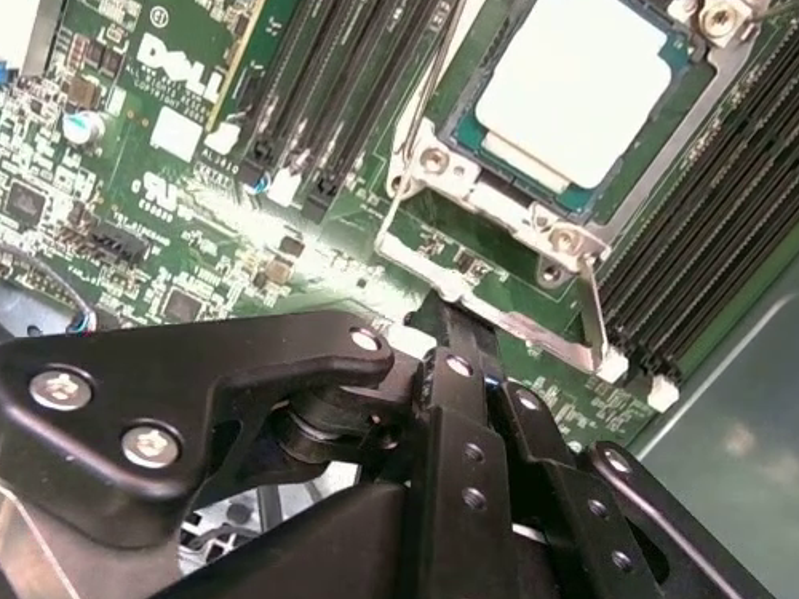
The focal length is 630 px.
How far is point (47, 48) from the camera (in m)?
0.18
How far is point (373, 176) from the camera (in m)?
0.20
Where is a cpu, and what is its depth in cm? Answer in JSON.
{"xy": [579, 79], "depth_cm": 17.5}
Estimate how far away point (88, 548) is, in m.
0.07
